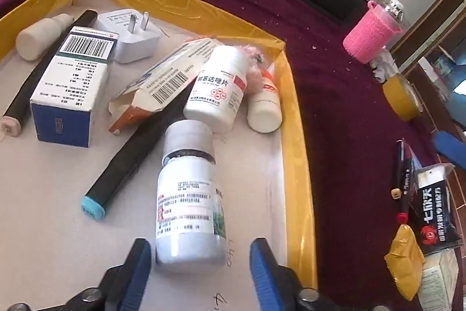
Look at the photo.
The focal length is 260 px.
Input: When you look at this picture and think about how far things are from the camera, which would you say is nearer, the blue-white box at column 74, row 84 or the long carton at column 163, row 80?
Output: blue-white box
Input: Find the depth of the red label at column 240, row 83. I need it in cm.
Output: 16.2
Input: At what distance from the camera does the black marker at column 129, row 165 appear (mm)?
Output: 136
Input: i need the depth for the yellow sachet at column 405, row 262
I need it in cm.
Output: 18.0
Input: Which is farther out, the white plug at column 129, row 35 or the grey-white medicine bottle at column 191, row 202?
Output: white plug
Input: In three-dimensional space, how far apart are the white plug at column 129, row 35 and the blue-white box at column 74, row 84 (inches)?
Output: 3.0
